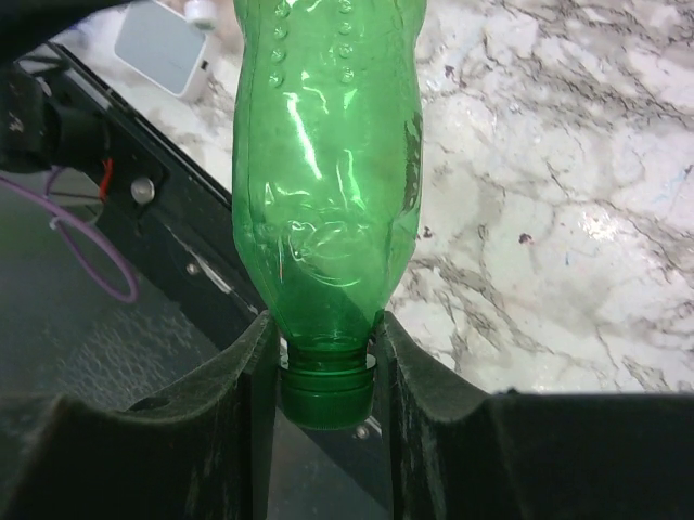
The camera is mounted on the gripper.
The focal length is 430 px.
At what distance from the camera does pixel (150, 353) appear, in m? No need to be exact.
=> 0.48 m
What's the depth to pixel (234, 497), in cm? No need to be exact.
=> 8 cm
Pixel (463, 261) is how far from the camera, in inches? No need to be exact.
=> 14 in
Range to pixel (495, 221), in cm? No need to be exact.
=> 35 cm
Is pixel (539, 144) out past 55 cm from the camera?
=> no
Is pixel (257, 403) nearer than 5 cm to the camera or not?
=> no
